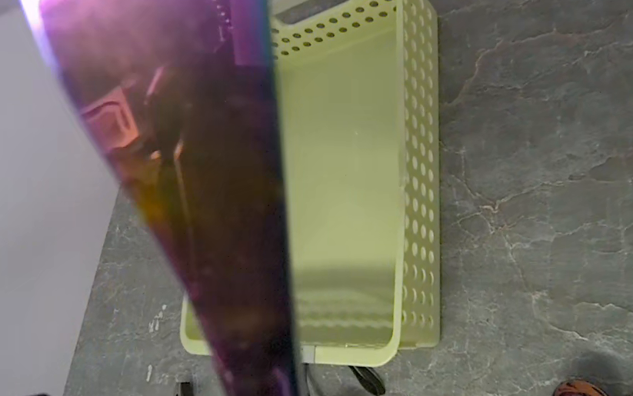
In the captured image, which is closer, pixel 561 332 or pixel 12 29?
pixel 561 332

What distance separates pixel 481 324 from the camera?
1.212ft

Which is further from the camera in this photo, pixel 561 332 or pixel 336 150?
pixel 336 150

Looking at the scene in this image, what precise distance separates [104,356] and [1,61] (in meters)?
0.355

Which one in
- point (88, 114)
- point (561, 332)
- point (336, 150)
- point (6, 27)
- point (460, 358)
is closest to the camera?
point (88, 114)

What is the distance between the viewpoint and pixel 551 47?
0.385 m

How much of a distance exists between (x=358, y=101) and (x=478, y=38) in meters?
0.119

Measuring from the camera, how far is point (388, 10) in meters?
0.460

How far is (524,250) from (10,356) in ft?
2.029

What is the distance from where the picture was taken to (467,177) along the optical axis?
1.321 ft

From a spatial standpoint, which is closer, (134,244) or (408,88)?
(408,88)

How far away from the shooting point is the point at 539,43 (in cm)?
39.2

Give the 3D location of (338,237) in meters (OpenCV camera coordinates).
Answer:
(0.022, 0.033, 0.463)

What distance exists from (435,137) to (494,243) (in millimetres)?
93

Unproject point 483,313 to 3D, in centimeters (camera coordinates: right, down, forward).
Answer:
(12.2, 7.8, 37.0)

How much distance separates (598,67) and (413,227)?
17.0 centimetres

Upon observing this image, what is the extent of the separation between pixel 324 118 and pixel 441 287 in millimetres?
198

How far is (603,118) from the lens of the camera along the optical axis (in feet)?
1.152

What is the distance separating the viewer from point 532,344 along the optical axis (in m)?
0.345

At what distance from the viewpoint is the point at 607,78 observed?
0.355 m

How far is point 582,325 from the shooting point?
0.329m

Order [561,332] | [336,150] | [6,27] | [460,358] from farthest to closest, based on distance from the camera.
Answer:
1. [6,27]
2. [336,150]
3. [460,358]
4. [561,332]

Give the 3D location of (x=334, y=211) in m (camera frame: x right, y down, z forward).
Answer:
(0.019, 0.012, 0.473)
